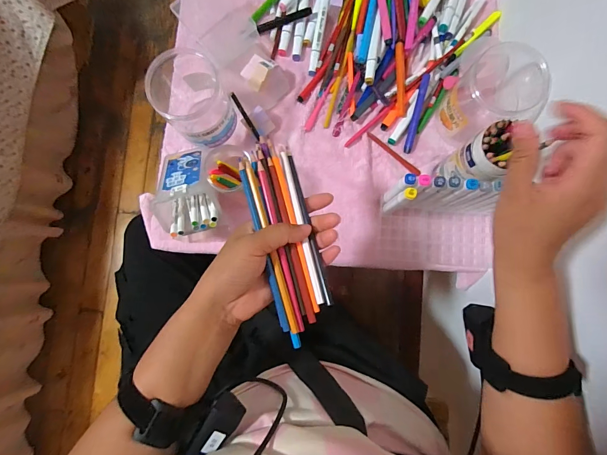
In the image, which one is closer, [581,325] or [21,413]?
[581,325]

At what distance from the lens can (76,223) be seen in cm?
112.7

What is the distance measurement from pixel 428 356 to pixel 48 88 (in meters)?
1.271

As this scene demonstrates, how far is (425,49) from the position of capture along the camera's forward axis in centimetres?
61.0

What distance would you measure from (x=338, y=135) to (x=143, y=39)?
3.481 ft

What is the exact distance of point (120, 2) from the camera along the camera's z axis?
1.229m

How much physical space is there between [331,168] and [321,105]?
11.4cm

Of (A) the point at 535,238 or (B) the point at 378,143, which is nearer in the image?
(A) the point at 535,238

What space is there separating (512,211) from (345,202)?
0.995 feet

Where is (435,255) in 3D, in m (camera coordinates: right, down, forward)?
(0.216, 0.047, 0.563)

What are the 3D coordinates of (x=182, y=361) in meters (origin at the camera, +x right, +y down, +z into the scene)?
(-0.108, 0.121, 0.307)

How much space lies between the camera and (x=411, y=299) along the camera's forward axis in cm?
109.0

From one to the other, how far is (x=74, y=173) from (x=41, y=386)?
0.673 metres

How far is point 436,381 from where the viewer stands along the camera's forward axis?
83.9cm

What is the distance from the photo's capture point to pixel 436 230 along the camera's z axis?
1.871ft

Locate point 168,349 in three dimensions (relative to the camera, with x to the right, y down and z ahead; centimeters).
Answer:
(-12.2, 11.0, 30.8)

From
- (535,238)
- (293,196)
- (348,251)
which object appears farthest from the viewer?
(348,251)

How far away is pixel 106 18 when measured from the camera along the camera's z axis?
1210 mm

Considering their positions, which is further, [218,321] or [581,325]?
[581,325]

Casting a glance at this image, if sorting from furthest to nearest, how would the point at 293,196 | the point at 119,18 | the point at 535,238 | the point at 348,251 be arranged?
the point at 119,18
the point at 348,251
the point at 293,196
the point at 535,238

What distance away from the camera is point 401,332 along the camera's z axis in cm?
107.3

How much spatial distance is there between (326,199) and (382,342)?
809mm

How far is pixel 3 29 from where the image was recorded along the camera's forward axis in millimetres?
836
